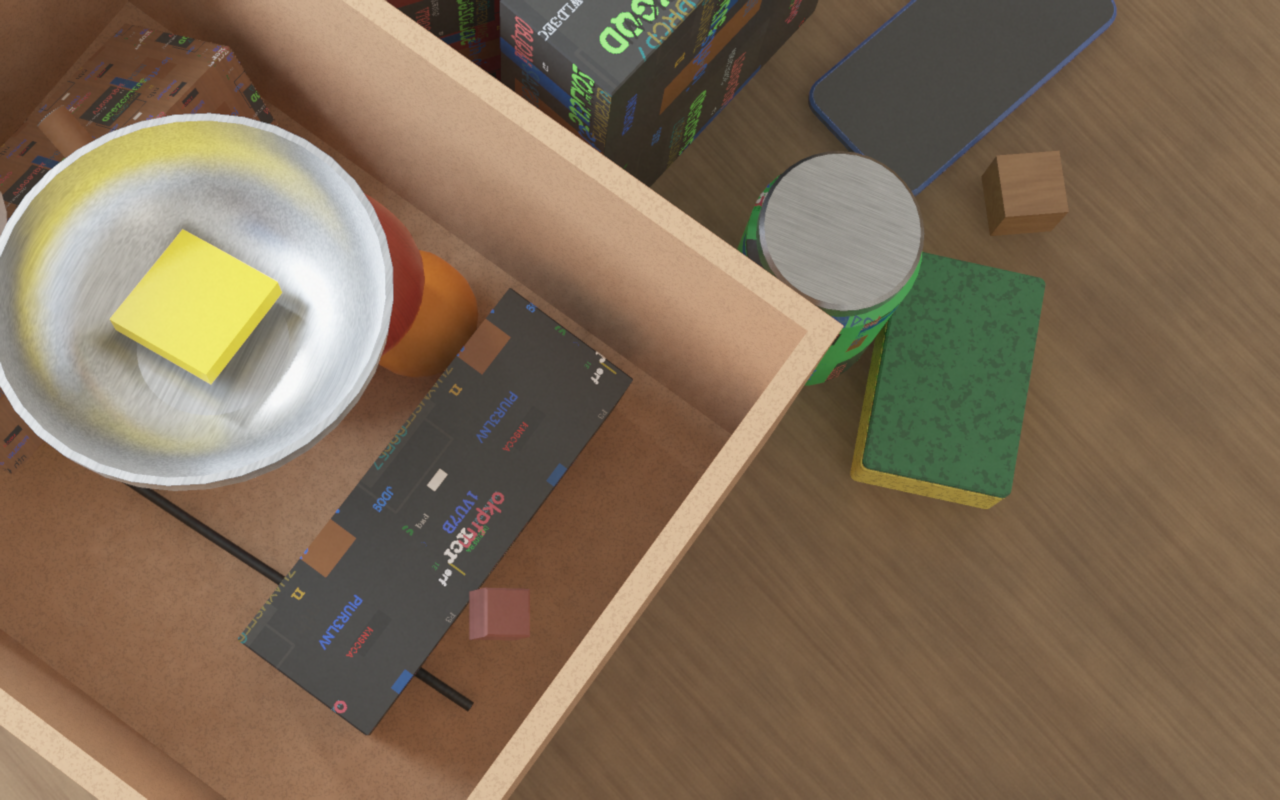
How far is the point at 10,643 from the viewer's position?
86.4 cm

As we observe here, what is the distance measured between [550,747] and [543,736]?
0.220m

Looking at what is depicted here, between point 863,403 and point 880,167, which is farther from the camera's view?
point 863,403

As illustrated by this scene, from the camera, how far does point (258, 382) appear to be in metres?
0.784

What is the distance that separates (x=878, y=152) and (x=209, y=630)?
0.405 meters

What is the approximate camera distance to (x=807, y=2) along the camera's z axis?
95.9cm

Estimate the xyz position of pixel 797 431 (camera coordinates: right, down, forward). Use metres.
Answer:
(0.078, 0.016, 0.946)

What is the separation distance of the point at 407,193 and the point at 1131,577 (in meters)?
0.402

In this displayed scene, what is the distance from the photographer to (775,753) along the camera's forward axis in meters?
0.912

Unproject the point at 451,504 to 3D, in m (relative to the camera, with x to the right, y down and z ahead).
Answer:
(-0.083, 0.046, 0.845)

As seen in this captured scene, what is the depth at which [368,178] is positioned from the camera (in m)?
0.957

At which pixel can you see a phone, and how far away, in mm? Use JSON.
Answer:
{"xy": [949, 77], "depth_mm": 983}

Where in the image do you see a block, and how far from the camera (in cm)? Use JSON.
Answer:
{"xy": [499, 614], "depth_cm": 82.1}

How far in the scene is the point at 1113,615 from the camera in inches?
36.88

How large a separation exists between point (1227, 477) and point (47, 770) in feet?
1.922

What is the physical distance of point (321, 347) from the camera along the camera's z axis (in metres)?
0.787

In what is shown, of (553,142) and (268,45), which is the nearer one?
(553,142)

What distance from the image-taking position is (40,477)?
0.914 m

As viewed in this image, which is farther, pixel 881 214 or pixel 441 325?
pixel 441 325
